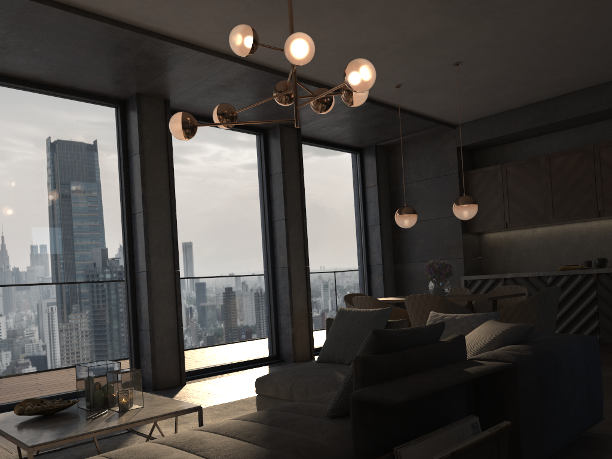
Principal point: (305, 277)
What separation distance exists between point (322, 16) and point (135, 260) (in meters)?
2.98

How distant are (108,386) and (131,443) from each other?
549mm

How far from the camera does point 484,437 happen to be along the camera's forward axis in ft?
6.69

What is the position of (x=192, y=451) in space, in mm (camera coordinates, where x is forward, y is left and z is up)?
(2020, 433, -664)

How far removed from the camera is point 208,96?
18.2ft

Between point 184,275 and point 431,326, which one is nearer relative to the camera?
point 431,326

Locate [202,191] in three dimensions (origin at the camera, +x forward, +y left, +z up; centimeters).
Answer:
(617, 120, 101)

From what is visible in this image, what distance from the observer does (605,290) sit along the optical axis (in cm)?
599

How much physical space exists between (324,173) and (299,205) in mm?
1003

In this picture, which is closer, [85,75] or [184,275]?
[85,75]

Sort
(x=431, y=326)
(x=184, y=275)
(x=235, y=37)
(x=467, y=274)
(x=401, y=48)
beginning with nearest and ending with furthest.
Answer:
(x=431, y=326) < (x=235, y=37) < (x=401, y=48) < (x=184, y=275) < (x=467, y=274)

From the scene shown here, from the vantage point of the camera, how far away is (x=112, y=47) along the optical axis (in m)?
4.32

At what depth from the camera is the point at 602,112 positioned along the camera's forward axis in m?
6.09

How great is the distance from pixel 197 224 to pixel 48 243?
1.66 m

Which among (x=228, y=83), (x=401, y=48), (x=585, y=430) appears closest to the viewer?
(x=585, y=430)

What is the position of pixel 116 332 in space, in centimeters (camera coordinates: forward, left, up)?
(537, 192, -56)

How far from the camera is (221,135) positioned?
639 centimetres

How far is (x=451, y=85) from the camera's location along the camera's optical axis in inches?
228

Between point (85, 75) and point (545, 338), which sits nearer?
point (545, 338)

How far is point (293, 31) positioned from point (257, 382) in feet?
8.03

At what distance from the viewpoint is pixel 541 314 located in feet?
14.6

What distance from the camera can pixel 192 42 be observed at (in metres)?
4.41

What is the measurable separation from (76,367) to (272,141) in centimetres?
433
